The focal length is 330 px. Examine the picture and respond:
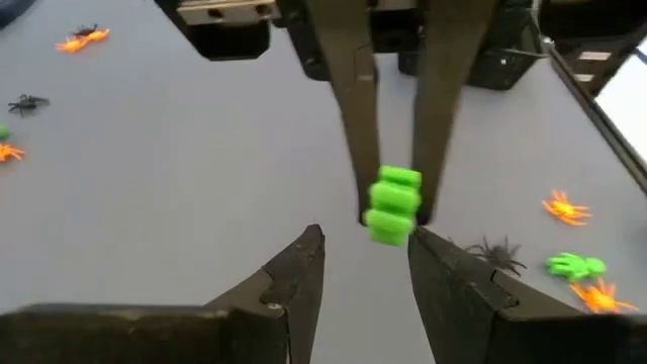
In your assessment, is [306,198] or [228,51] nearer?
[228,51]

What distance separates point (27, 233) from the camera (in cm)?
23.9

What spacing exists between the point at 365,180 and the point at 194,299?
169 millimetres

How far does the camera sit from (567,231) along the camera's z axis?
0.254 metres

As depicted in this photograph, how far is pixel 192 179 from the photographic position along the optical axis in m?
0.276

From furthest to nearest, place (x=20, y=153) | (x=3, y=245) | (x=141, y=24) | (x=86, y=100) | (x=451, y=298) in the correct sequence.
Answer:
(x=141, y=24) > (x=86, y=100) > (x=20, y=153) > (x=3, y=245) > (x=451, y=298)

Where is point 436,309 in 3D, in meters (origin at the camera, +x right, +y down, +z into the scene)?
(0.027, 0.031, 0.080)

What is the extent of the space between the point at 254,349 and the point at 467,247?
0.232 m

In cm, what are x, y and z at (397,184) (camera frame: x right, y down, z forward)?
(2.0, 0.0, 9.3)

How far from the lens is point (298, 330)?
0.223ft

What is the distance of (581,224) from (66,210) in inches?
16.02

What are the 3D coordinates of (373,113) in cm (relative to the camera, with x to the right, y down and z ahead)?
(1.4, -2.1, 9.7)

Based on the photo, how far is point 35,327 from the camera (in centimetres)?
3.5

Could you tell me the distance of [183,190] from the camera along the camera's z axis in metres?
0.268

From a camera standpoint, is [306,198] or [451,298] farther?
[306,198]

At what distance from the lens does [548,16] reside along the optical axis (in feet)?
0.434

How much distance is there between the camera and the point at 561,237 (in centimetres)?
25.0

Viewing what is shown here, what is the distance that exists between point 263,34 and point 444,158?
0.107 meters

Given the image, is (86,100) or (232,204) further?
(86,100)

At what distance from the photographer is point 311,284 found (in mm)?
80

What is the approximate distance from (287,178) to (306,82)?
0.470 ft

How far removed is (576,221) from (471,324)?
0.261 meters

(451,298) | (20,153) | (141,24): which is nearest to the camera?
(451,298)
